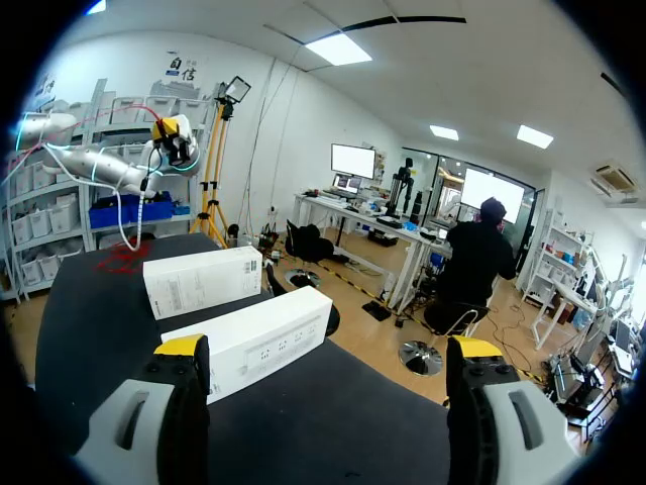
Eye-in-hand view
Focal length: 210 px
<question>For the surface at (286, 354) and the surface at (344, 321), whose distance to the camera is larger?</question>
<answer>My answer is the surface at (344, 321).</answer>
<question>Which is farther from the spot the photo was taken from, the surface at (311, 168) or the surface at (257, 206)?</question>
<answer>Farther: the surface at (311, 168)</answer>
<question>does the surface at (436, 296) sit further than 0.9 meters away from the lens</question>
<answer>yes</answer>
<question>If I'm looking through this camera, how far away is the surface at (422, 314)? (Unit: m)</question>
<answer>Its depth is about 1.91 meters.</answer>
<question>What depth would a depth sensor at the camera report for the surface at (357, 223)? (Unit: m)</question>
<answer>The surface at (357, 223) sits about 4.50 meters away.</answer>
